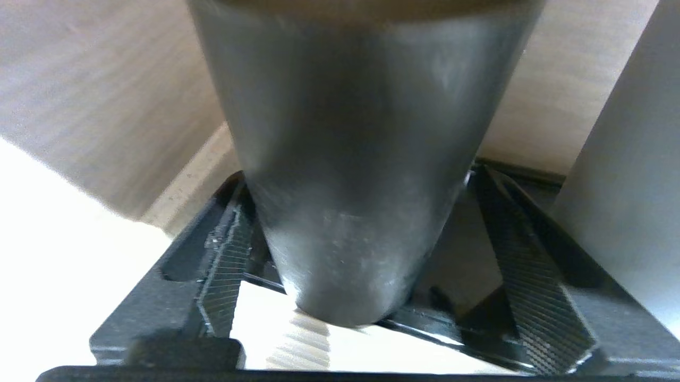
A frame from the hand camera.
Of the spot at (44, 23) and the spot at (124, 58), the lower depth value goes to the spot at (44, 23).
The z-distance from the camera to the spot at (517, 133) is 18.9 centimeters.
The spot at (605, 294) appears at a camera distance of 7.6 centimeters.
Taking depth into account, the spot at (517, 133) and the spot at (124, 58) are 19.7 centimeters apart.
